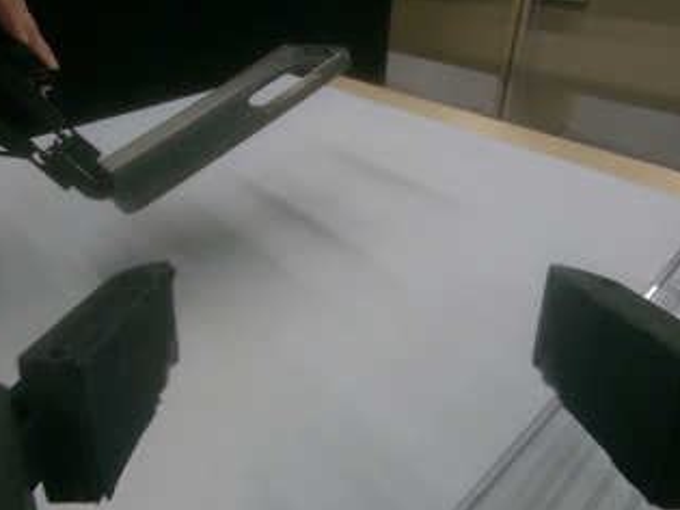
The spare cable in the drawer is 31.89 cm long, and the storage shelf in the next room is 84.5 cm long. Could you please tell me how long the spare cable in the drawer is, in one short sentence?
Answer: The spare cable is 31.89 cm long.
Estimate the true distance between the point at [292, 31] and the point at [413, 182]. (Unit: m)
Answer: ~1.206 m
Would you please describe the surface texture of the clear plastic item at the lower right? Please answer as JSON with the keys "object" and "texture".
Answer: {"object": "clear plastic item", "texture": "ribbed"}
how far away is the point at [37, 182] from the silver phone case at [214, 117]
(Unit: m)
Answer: ~0.230 m
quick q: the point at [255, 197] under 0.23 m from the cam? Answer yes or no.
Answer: no
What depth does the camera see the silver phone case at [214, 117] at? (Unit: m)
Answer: ~0.280 m
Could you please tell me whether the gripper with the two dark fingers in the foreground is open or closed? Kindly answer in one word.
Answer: Open
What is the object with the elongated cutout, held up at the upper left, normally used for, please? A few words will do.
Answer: Protecting a mobile phone
